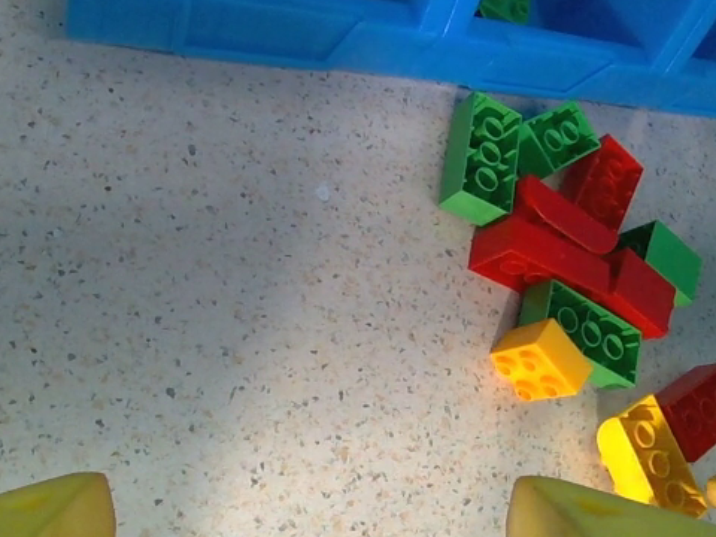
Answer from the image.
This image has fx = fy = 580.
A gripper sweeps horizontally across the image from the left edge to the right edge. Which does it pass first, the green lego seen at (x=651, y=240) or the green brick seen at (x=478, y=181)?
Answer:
The green brick.
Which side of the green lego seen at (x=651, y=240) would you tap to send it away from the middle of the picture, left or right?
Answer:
Left.
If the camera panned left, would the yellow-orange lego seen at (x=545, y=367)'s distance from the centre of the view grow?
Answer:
Yes.
